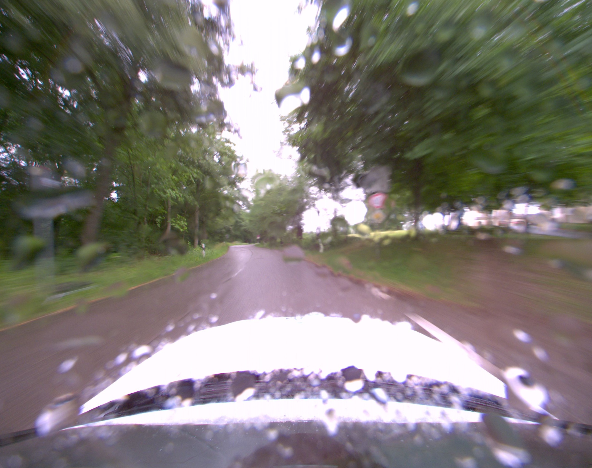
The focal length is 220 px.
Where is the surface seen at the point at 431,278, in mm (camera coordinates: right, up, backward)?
(3556, -1228, -6014)

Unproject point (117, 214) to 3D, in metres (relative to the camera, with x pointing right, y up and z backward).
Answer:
(-11.28, 1.11, -13.70)

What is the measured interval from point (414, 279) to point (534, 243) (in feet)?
13.4

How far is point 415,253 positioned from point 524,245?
116 inches

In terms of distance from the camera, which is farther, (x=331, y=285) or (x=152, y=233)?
(x=152, y=233)

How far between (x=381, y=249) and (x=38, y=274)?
10.6 meters

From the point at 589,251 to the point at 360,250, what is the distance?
21.9 feet

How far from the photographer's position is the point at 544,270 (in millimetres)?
5183

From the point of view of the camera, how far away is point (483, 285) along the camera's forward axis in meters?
5.25

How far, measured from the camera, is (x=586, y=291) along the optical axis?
4.43 meters

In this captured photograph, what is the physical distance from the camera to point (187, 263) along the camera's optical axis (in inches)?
433

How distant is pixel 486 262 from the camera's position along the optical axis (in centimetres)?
618

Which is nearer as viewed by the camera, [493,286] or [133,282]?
[493,286]

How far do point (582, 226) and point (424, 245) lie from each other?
36.8 meters

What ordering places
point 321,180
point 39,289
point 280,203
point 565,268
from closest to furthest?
point 39,289 < point 565,268 < point 321,180 < point 280,203

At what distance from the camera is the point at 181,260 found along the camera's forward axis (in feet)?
38.1

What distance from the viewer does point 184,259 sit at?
11.5 m

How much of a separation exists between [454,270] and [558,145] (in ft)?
11.0

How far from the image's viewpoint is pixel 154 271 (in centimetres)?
829

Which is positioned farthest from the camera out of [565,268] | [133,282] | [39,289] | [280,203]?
[280,203]

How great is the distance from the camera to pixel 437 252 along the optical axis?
735cm

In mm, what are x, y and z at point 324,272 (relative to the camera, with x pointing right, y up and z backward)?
(933, -1507, -8414)

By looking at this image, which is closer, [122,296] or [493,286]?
[493,286]
